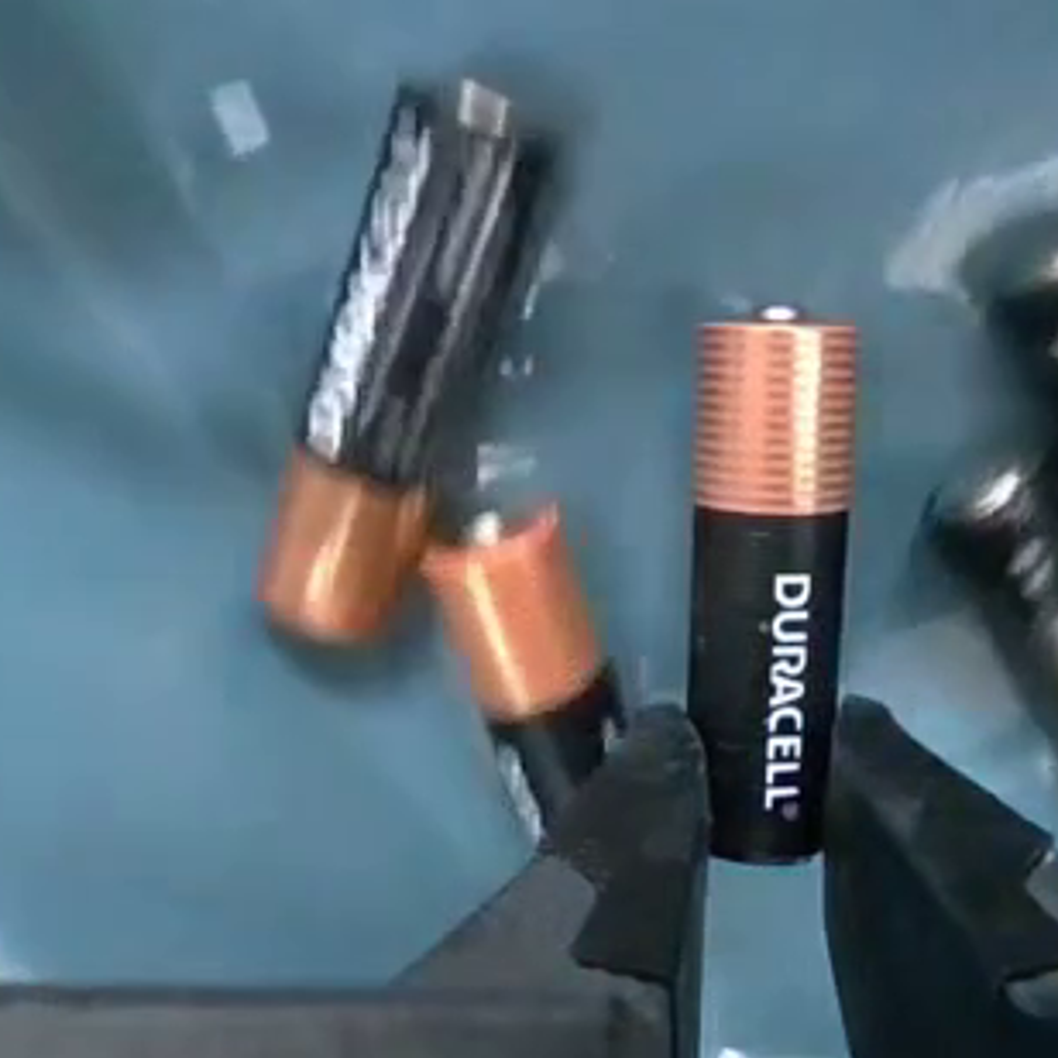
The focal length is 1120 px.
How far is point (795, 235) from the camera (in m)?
0.100
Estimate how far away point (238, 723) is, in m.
0.102
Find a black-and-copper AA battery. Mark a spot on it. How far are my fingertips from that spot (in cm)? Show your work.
Where the fingertips would meet: pixel (773, 764), depth ≈ 11.0 cm
Black-and-copper AA battery: pixel (774, 400), depth ≈ 9.2 cm
Ahead = object depth - fingertip depth = 9.2 - 11.0 = -1.8 cm
Right of the fingertips ≈ -0.1 cm
Down from the fingertips ≈ -3.3 cm
Total distance = √(ahead² + right² + down²) = √((-1.8)² + (-0.1)² + (-3.3)²) = 3.8 cm
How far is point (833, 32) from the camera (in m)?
0.093
